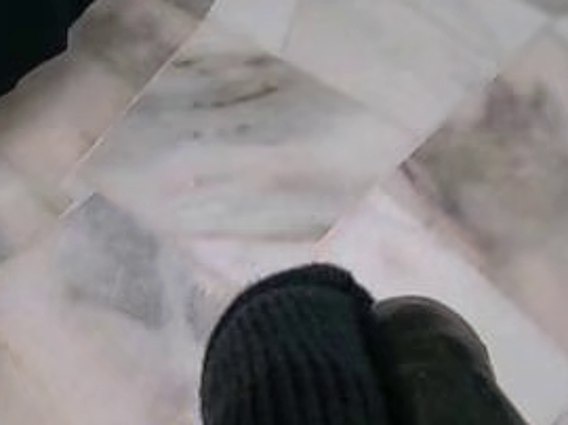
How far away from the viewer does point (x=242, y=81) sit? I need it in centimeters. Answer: It's 110.3 centimeters away.
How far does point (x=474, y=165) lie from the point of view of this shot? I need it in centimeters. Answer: Looks like 103.1 centimeters.
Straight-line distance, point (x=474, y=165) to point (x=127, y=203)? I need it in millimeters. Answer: approx 412 millimeters
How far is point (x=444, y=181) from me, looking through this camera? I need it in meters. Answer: Close to 1.013 meters.
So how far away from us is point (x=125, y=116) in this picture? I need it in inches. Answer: It's roughly 41.5 inches from the lens.
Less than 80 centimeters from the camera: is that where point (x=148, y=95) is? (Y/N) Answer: N
